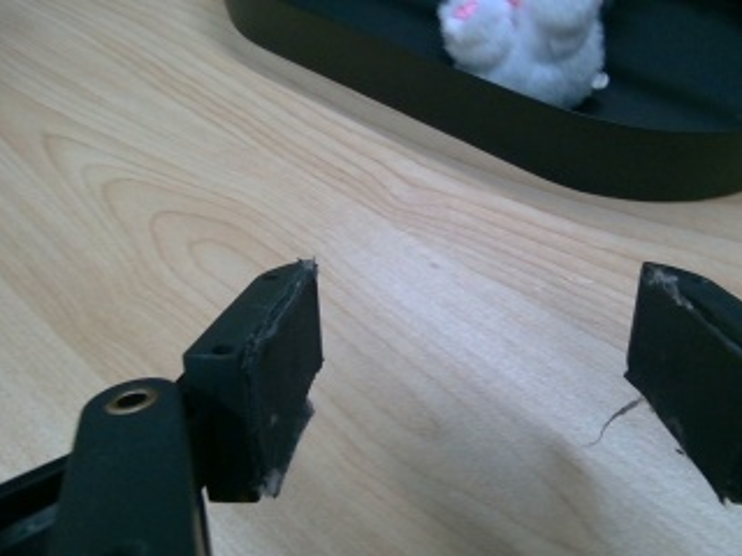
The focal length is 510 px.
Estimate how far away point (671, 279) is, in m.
0.088
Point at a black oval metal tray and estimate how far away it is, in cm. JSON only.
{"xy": [733, 72], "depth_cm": 20.9}
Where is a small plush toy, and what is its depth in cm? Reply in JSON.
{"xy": [527, 42], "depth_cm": 16.2}
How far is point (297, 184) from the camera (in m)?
0.182
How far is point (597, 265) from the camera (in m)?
0.156
